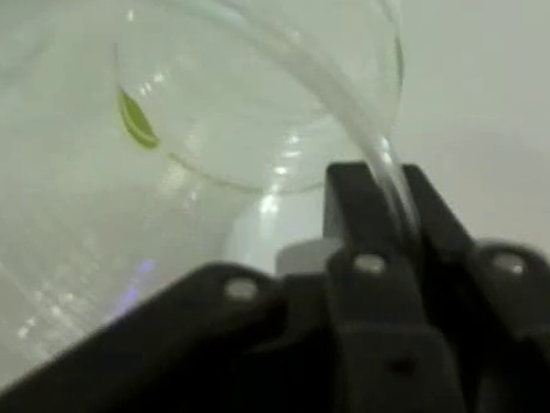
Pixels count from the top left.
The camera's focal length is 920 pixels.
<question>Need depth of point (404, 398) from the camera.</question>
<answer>9.5 cm</answer>
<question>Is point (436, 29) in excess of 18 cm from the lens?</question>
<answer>yes</answer>
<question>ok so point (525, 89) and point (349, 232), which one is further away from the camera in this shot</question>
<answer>point (525, 89)</answer>
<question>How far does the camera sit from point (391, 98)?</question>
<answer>37.9 cm</answer>
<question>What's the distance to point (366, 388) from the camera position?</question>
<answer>9.6 cm</answer>
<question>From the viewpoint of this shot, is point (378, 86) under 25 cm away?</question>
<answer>no</answer>
